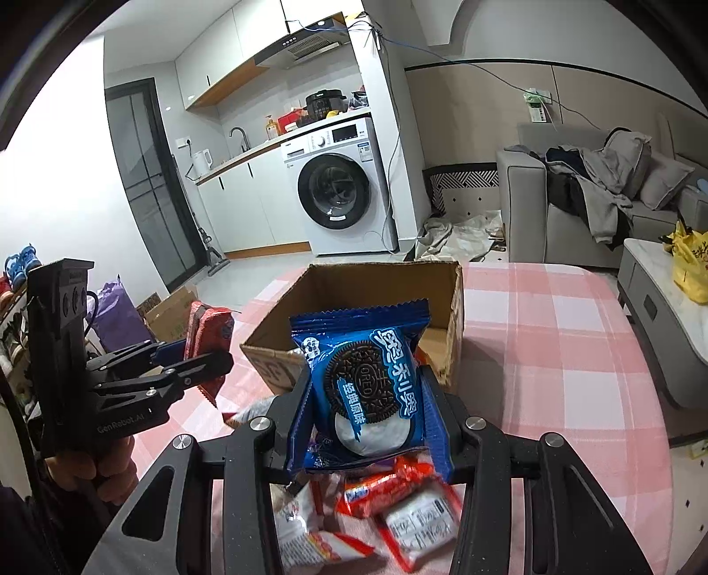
Operator: From this vantage point, how far off is the spot at [159, 214] in cm?
Robot: I'd say 226.8 cm.
Operator: the spot at [490, 327] vs the box at [452, 345], which is further away
Robot: The spot at [490, 327] is more distant.
Operator: Find the distance between the spot at [274, 427] and the camera. (Unit: cm)
Robot: 7.6 cm.
Operator: Find the pink checked tablecloth and give the pixel.
Robot: [553, 354]
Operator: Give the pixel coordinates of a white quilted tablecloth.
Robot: This image doesn't seem to have a white quilted tablecloth in it.
Operator: Compare the spot at [255, 91] with the blue Oreo packet: which one is closer to the camera?
Robot: The blue Oreo packet is the nearer one.
